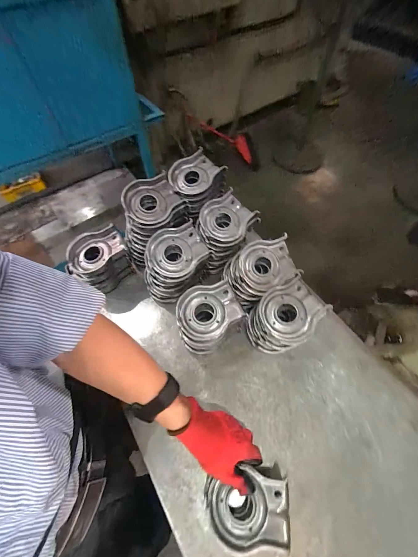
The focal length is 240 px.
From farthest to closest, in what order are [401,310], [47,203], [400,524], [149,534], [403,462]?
1. [47,203]
2. [401,310]
3. [149,534]
4. [403,462]
5. [400,524]

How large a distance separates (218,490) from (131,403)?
230 millimetres

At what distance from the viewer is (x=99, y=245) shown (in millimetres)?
555

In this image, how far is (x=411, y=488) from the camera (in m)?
0.396

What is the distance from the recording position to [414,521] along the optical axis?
0.372m

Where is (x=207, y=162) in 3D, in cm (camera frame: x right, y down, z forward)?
(-0.4, -28.8, 60.3)

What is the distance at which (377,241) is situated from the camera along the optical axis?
1700mm

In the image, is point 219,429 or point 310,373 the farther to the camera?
point 310,373

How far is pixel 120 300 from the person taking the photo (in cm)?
59.7

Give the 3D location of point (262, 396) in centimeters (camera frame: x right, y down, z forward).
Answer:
(10.7, 23.7, 47.4)

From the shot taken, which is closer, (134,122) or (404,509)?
(404,509)

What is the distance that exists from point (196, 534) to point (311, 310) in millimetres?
421

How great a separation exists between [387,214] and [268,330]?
1.660 metres

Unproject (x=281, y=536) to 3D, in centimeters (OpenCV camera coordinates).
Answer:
(10.8, 38.3, 34.6)

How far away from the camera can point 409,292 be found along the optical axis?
133.1 centimetres

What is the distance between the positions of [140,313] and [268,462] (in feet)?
1.299

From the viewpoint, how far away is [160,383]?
309 millimetres

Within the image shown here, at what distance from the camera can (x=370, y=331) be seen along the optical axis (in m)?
1.169

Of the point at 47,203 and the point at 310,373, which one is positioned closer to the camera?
the point at 310,373

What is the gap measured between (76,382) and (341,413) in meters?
0.491

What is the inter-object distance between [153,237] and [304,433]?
1.606ft

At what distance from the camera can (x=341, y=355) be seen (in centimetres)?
51.3

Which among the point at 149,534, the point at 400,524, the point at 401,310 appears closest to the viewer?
the point at 400,524
